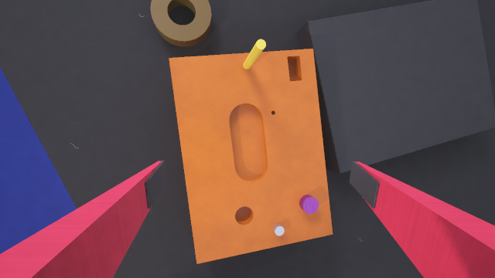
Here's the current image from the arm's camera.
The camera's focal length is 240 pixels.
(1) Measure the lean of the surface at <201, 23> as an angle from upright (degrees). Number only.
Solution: 90
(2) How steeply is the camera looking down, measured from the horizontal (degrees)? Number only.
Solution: 79
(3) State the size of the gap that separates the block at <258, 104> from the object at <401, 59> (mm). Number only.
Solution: 14
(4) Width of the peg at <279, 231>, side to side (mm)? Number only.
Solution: 11
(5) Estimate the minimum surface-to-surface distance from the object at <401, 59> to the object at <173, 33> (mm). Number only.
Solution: 115
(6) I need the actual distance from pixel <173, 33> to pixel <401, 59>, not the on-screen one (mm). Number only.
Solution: 291
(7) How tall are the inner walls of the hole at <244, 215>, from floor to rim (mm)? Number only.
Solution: 11
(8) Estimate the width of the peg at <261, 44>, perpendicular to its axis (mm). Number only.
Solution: 8
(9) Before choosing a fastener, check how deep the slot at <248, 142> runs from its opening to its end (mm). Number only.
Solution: 7
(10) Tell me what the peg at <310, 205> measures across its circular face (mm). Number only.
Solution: 19
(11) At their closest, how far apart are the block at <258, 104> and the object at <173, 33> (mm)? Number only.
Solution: 30
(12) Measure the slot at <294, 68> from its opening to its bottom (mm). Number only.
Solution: 15
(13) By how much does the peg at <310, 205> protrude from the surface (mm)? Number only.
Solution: 10
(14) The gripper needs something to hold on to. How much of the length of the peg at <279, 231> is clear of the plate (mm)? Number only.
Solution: 6
